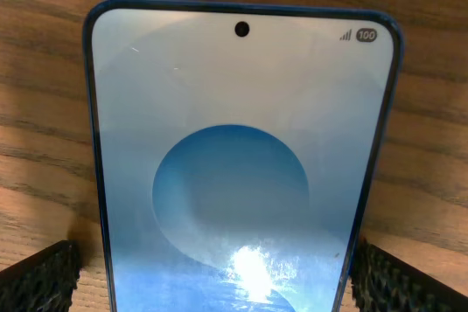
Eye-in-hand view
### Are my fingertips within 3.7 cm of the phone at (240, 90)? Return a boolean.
False

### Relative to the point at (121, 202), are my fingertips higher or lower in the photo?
Lower

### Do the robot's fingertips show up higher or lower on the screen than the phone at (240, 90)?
Lower

